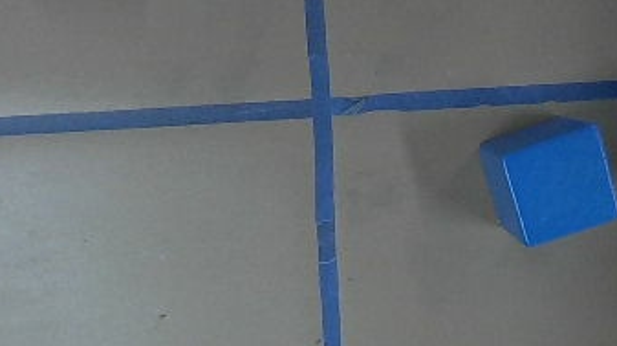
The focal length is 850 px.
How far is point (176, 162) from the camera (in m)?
0.46
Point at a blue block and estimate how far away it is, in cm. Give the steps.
Location: (550, 178)
Endpoints: (493, 198), (607, 162)
Size in pixels = √((607 − 493)² + (198 − 162)²) = 120 px
Actual size ≈ 5.9 cm
Distance = focal length × actual size ÷ size in pixels = 850 × 5.9 ÷ 120 = 41.8 cm
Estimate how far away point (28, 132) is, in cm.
45.0
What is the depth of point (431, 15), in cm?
44.3
